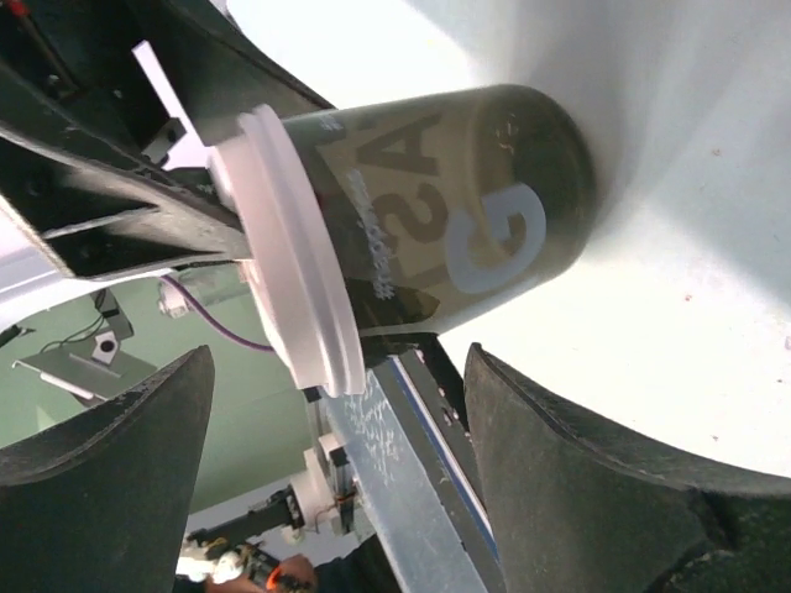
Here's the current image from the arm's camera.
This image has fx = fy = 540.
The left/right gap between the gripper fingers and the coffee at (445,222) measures 27 mm to the right.
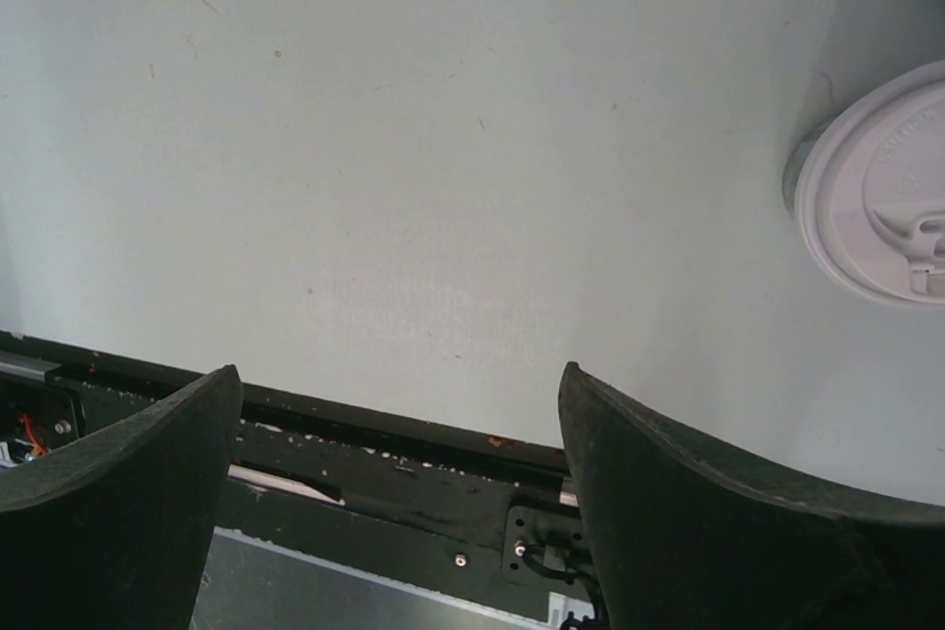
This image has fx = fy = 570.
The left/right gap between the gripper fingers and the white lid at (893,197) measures 180 mm to the right.
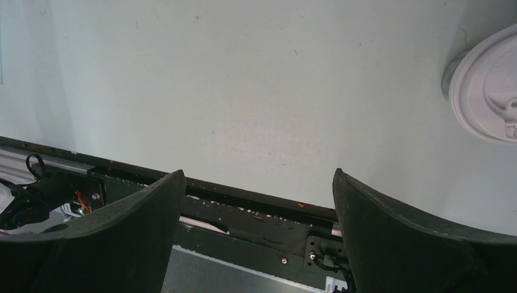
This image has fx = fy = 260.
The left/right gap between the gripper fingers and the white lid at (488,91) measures 171 mm to the right.
